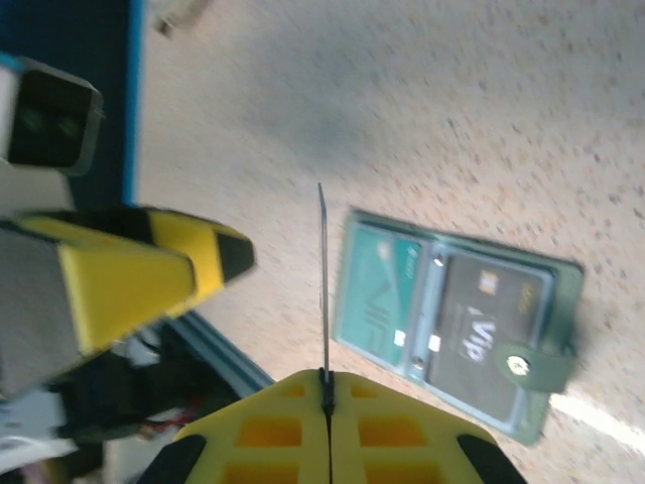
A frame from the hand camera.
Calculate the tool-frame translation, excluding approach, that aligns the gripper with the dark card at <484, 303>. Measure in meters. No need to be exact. 0.09 m to the right; 0.05 m down
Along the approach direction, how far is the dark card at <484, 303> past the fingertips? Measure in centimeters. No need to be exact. 12 cm
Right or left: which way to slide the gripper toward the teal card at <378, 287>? right
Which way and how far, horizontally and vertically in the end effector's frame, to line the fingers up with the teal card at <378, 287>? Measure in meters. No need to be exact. 0.04 m to the right; 0.08 m down
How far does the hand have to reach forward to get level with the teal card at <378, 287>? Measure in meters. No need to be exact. 0.17 m
